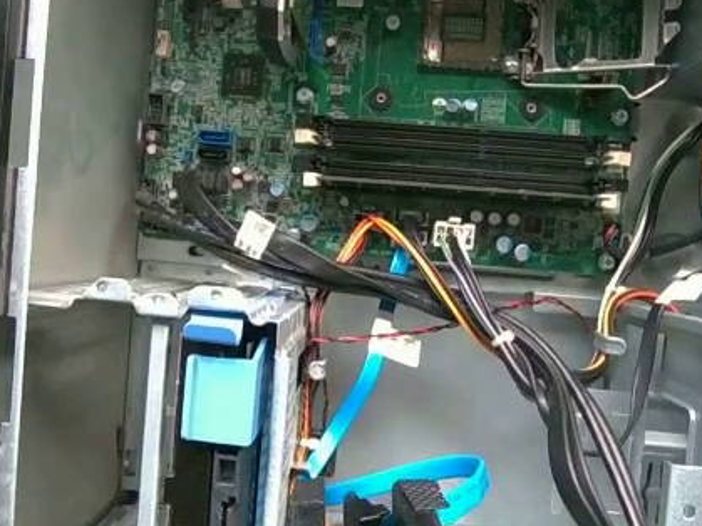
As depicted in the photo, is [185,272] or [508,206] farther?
[185,272]

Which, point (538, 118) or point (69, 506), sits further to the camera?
point (538, 118)

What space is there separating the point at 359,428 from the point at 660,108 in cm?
22.7

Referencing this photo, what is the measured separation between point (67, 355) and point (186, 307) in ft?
0.35

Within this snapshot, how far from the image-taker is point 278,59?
29.7 cm

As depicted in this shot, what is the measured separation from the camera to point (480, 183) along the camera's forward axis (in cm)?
32.7

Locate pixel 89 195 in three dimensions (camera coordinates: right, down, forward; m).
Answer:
(-0.114, -0.030, 0.284)

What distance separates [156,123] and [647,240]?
24.9 centimetres

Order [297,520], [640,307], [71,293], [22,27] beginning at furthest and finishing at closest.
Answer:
[640,307]
[71,293]
[22,27]
[297,520]

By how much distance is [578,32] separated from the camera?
330 mm

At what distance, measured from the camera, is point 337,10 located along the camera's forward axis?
0.34 m

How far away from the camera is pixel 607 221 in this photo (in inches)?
13.14

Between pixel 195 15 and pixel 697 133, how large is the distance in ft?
0.83

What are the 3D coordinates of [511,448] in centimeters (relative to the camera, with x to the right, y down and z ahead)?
(8.5, 9.8, 35.8)

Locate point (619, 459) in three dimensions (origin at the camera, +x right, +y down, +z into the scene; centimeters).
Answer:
(10.0, 7.3, 25.3)

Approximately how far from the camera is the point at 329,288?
0.934 ft

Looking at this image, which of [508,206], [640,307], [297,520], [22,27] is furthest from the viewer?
[508,206]

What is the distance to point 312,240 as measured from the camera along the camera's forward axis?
338 millimetres

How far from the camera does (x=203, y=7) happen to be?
1.101 ft

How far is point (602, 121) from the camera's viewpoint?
33.2 cm

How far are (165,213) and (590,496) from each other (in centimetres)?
20.8

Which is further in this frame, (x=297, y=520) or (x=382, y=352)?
(x=382, y=352)

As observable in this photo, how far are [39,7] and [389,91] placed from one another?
0.18m
